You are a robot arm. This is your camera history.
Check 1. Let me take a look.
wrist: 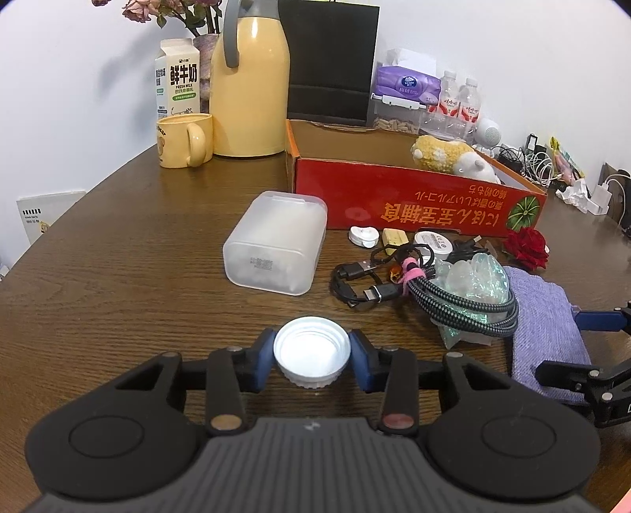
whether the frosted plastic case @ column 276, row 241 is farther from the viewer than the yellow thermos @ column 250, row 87 no
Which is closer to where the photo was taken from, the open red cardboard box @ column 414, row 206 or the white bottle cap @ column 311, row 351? the white bottle cap
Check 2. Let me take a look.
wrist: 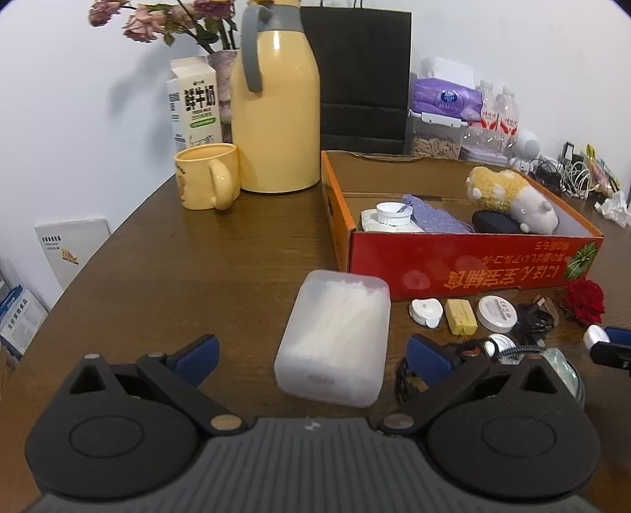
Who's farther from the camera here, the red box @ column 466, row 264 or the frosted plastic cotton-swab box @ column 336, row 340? the red box
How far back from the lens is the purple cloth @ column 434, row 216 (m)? 0.326 m
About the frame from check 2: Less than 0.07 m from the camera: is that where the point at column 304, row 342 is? no
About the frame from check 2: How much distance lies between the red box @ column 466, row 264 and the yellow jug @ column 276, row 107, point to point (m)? 0.312 m
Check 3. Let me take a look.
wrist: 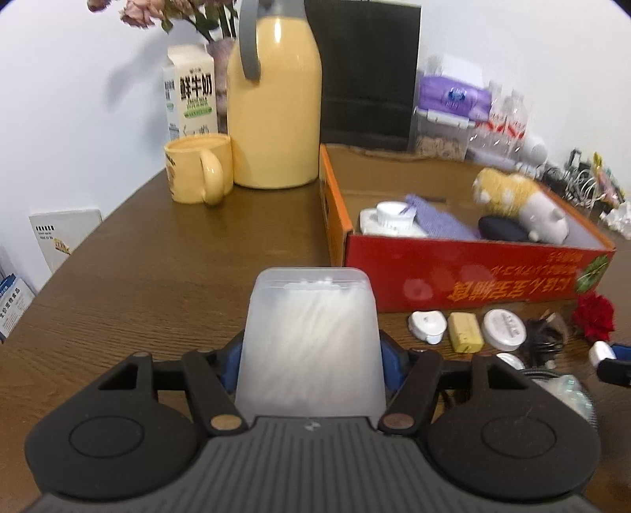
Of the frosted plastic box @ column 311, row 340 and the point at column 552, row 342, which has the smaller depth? the frosted plastic box @ column 311, row 340
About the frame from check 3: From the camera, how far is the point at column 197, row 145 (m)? 0.394 m
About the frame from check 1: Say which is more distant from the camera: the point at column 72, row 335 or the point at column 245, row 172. the point at column 245, row 172
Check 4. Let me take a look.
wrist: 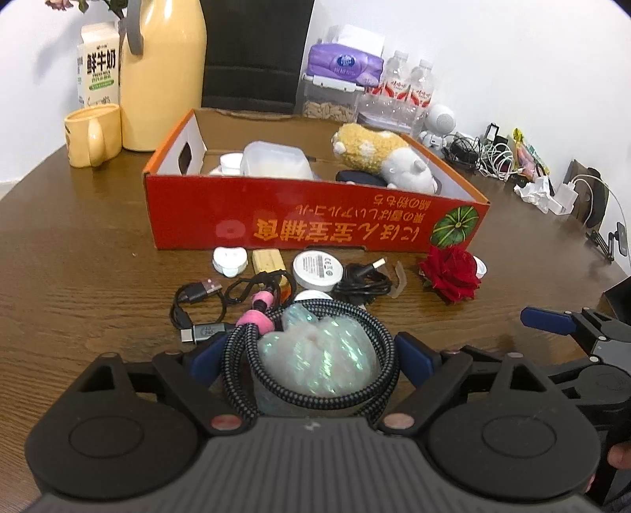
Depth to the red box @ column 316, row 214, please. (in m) 0.233 m
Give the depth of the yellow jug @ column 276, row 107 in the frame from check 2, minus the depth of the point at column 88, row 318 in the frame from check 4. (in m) 0.199 m
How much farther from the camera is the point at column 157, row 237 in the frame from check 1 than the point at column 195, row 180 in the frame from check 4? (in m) 0.065 m
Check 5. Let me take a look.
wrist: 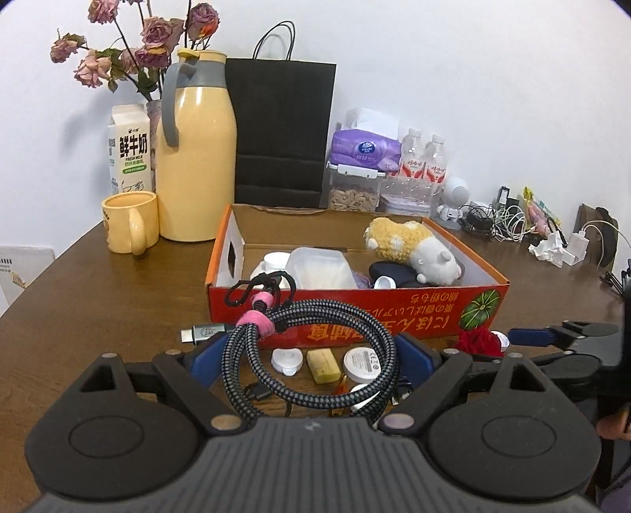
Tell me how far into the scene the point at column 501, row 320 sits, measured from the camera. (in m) 0.348 m
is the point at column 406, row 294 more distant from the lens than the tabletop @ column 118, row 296 no
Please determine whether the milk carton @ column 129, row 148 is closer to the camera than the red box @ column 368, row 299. no
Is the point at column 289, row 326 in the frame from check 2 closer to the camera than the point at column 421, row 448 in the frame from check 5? no
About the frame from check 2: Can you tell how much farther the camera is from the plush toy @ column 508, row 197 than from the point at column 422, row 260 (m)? 0.096 m
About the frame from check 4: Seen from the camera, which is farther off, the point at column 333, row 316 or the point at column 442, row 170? the point at column 442, row 170
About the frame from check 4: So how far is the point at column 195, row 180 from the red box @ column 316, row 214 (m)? 0.097 m
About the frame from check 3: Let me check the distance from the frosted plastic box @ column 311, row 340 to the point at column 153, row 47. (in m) 0.728 m
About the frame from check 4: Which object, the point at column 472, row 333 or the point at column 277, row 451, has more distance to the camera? the point at column 472, row 333
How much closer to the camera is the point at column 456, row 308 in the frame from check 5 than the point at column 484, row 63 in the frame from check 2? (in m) 0.202 m
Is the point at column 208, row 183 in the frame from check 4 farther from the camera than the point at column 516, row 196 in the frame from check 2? no
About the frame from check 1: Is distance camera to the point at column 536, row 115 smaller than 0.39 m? no
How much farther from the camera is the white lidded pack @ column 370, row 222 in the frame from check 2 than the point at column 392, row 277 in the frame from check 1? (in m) 0.100 m
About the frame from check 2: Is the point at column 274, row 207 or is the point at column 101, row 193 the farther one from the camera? the point at column 101, row 193
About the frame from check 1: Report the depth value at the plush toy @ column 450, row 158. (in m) 0.370 m
